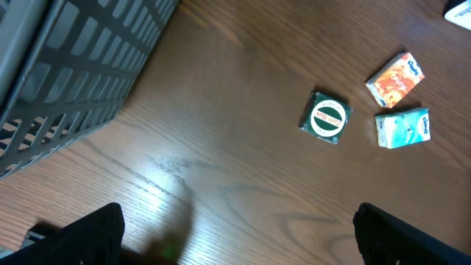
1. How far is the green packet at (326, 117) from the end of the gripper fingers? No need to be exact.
About 0.31 meters straight-line.
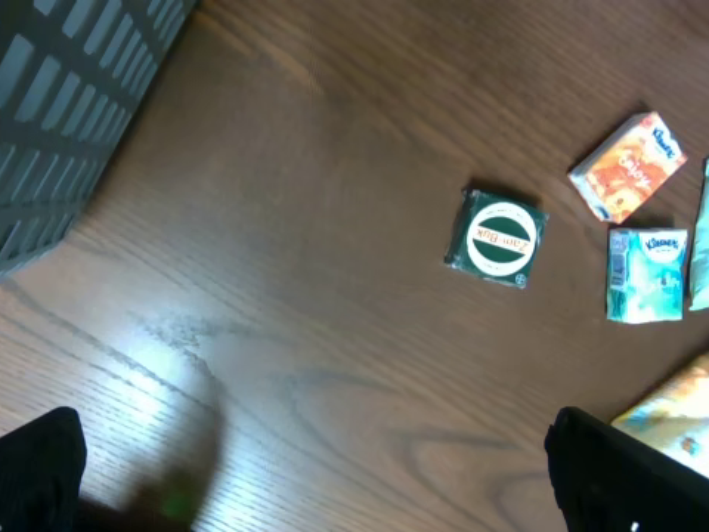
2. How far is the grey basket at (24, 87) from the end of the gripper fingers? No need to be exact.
About 0.16 meters straight-line.
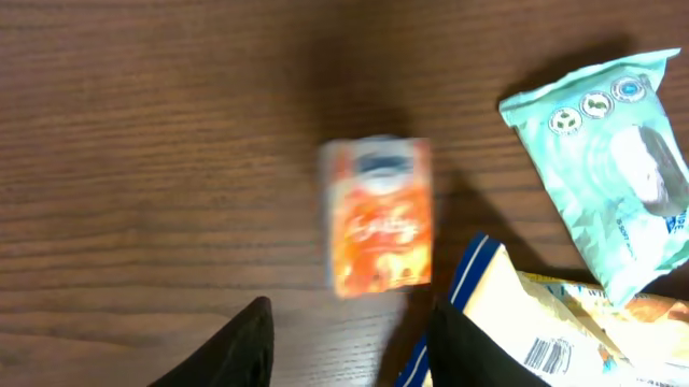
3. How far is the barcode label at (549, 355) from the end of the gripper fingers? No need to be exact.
About 0.11 meters straight-line.
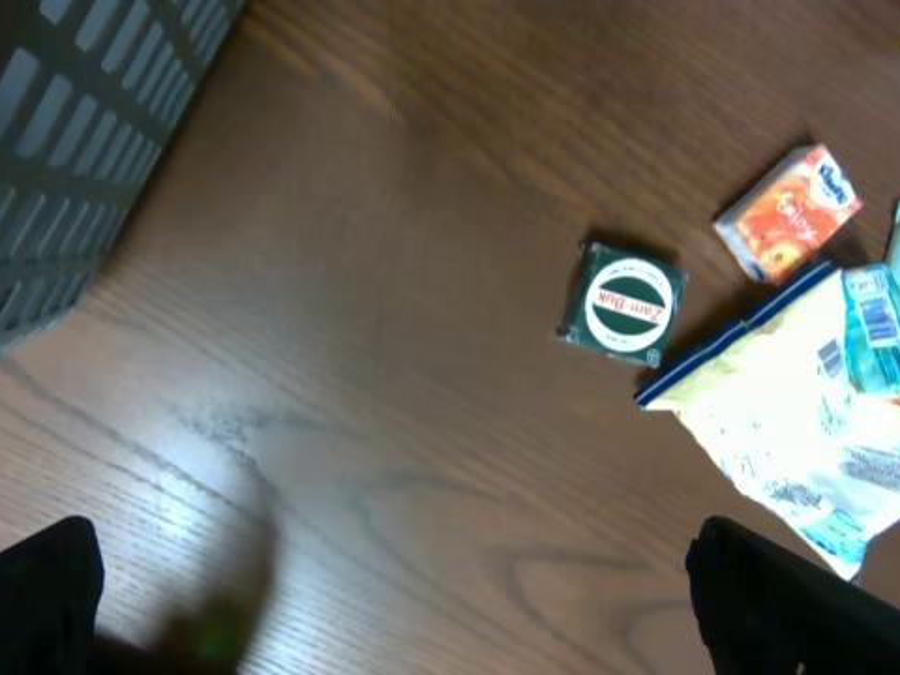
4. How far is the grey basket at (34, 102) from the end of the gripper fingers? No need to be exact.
About 0.16 meters straight-line.
